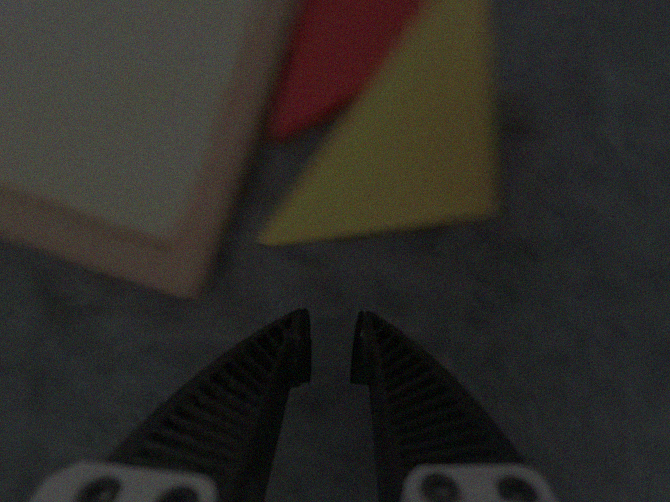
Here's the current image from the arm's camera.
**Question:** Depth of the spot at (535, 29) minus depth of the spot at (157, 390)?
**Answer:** The spot at (535, 29) is 2.7 centimeters farther back.

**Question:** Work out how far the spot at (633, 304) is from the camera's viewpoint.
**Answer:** Somewhere near 15.1 centimeters.

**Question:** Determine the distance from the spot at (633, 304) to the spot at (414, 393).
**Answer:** Best guess: 9.6 centimeters.

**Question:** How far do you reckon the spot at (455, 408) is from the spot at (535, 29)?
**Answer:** I get 12.7 centimeters.

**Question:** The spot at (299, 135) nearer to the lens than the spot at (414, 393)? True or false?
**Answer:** False.

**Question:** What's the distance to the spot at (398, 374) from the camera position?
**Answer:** 10.3 centimeters, roughly.

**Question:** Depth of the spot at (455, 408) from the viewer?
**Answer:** About 9.2 centimeters.

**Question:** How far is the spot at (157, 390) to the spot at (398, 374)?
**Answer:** 6.7 centimeters or so.

